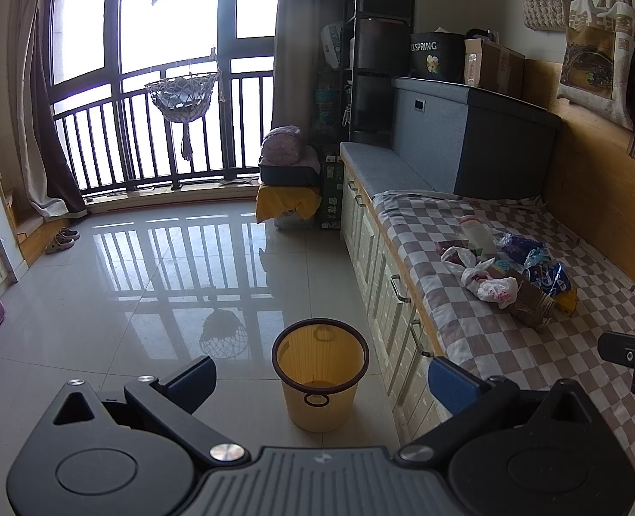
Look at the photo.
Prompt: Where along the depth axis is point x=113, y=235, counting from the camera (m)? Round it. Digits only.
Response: 1.88

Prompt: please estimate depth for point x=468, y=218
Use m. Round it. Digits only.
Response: 0.70

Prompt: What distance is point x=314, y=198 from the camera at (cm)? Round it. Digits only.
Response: 173

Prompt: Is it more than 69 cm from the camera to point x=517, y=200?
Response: Yes

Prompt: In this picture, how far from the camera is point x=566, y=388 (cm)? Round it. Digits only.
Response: 7

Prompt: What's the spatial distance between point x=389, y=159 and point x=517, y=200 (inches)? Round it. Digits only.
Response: 23

